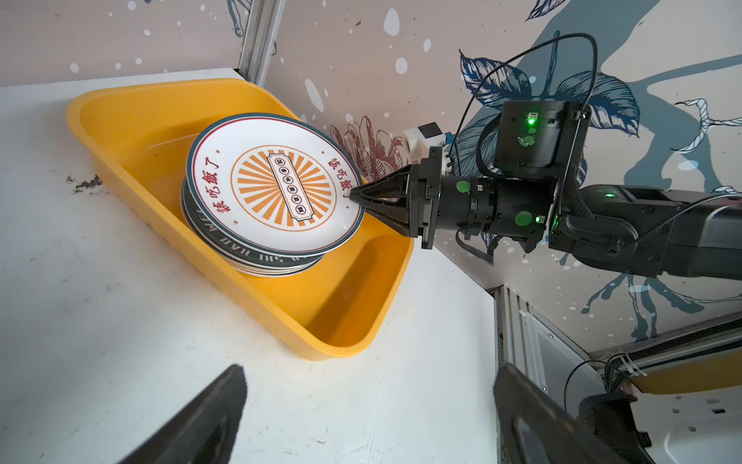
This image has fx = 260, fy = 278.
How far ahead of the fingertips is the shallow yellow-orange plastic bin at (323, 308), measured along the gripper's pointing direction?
190 mm

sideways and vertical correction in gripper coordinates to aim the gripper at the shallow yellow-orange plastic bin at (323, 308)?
Left: 55 mm, then down: 146 mm

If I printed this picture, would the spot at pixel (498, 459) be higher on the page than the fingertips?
No

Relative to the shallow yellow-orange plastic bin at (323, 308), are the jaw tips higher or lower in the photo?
Lower

